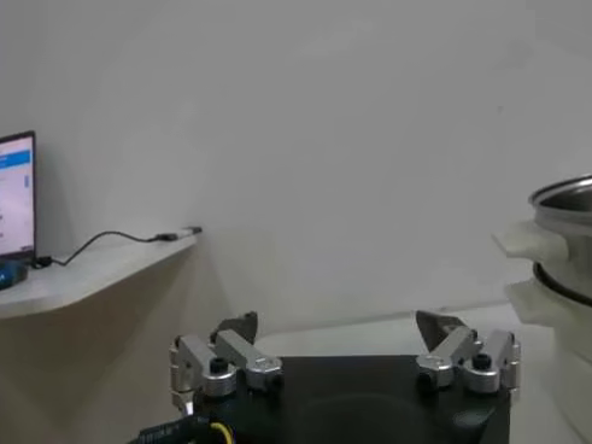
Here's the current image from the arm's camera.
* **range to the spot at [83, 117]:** 764 mm.
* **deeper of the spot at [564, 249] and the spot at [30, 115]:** The spot at [30, 115].
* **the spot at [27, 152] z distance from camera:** 758 mm.
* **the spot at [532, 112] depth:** 606 mm.
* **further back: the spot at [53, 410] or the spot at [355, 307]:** The spot at [53, 410].
